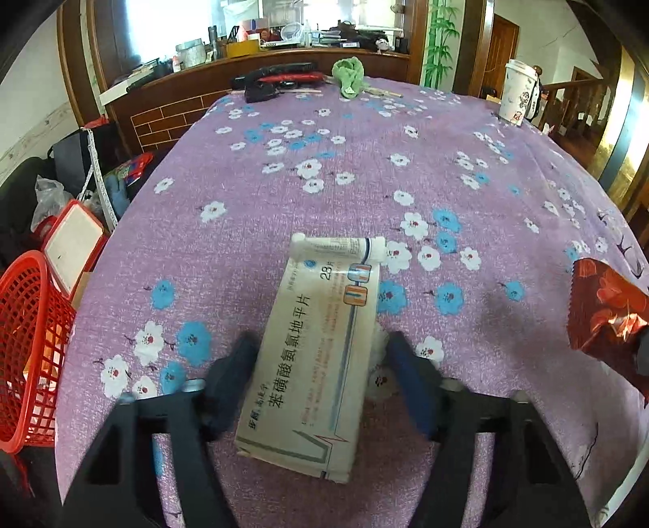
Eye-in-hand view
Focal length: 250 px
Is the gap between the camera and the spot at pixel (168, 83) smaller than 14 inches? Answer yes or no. no
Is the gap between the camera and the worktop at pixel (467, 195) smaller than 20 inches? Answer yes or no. yes
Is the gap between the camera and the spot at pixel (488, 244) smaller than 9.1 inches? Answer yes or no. yes
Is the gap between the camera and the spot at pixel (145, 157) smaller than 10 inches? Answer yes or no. no
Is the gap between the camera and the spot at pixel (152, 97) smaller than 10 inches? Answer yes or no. no
